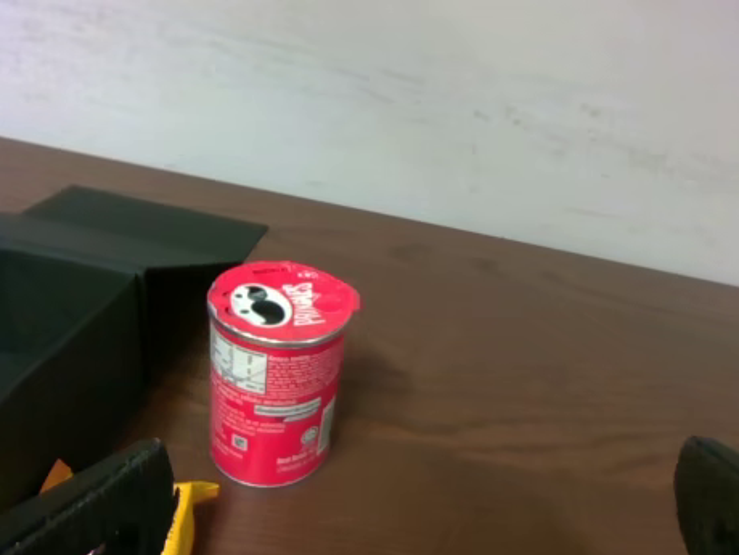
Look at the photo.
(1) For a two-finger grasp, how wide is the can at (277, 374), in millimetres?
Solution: 61 mm
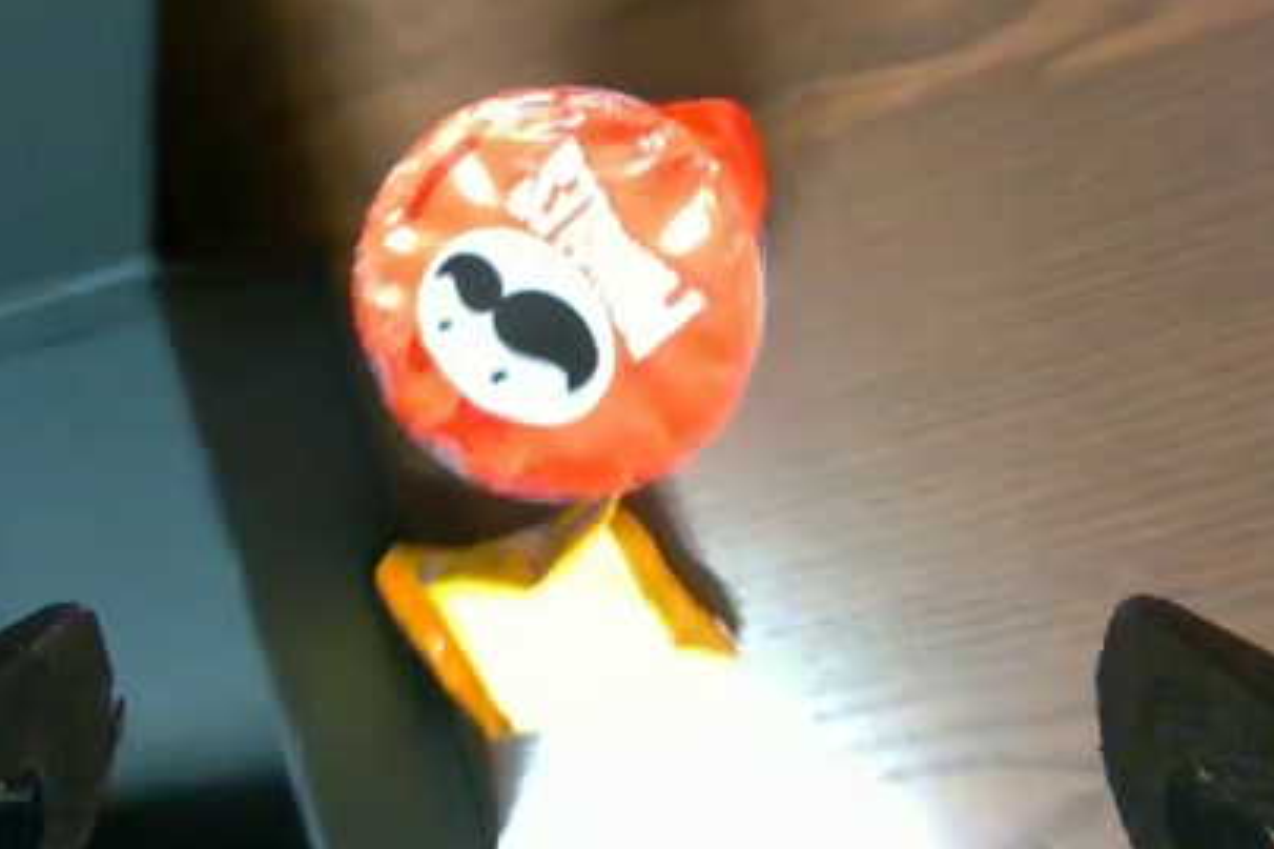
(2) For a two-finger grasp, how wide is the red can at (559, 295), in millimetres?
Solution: 72 mm
